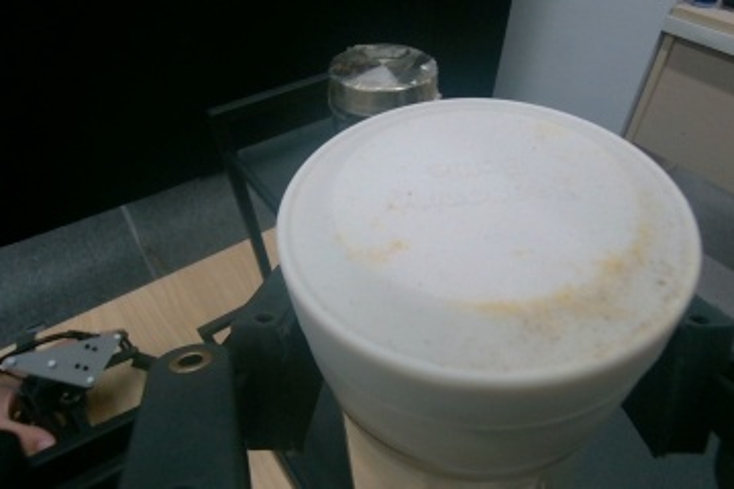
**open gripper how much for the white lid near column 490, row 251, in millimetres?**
Around 61 millimetres, I'd say.

